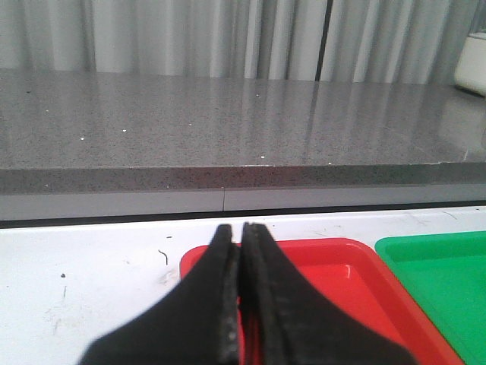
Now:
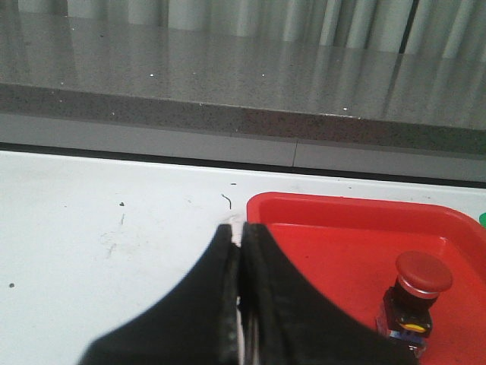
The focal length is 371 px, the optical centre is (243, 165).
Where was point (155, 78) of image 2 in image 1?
[85, 142]
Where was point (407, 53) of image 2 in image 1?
[322, 79]
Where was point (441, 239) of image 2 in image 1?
[346, 266]
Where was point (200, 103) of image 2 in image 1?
[131, 168]
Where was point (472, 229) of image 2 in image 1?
[369, 256]
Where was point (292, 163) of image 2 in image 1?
[222, 208]
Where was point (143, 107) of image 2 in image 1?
[76, 177]
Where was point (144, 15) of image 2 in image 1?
[70, 62]
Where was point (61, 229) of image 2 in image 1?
[6, 311]
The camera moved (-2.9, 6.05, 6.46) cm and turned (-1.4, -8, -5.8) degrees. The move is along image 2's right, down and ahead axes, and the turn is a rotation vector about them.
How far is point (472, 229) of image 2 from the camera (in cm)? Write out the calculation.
Same point in image 1: (369, 256)
Lens distortion: small
With the camera's turn undone = (369, 256) rotated by (1.4, 8, 5.8) degrees = (419, 267)
Disparity in x = 419 - 472 = -53 px
Pixels from centre = 419 - 243 = 176 px
Depth = (focal length × move right - pixels from centre × move ahead) / disparity = (371 × (-2.9) - 176 × 6.46) / (-53) = (-1075.9 - 1136.96) / (-53) = -2212.86 / (-53) = 41.8 cm
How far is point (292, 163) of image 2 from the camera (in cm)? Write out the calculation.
Same point in image 1: (222, 208)
Lens distortion: small
With the camera's turn undone = (222, 208) rotated by (1.4, 8, 5.8) degrees = (270, 199)
Disparity in y = 199 - 163 = 36 px
Pixels from centre = 199 - 165 = 34 px
Depth = (focal length × move down - pixels from centre × move ahead) / disparity = (371 × 6.05 - 34 × 6.46) / 36 = (2244.55 - 219.64) / 36 = 2024.91 / 36 = 56.2 cm
